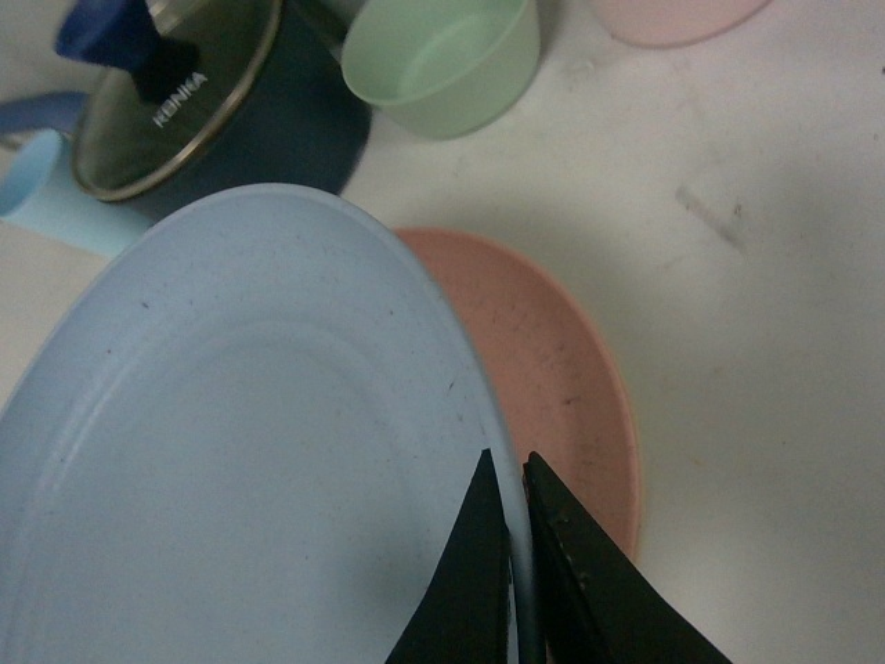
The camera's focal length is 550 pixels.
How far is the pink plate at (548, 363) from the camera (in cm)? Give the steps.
Physical size ≈ 14.3 cm
Edge pixels: (472, 236), (637, 540)
Size in pixels = √((637 − 472)² + (540 − 236)²) = 346 px
Depth = focal length × physical size / size in pixels = 550 × 14.3 / 346 = 22.7 cm
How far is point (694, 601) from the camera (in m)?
0.187
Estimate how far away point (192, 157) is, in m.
0.278
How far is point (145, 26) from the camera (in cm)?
29.6
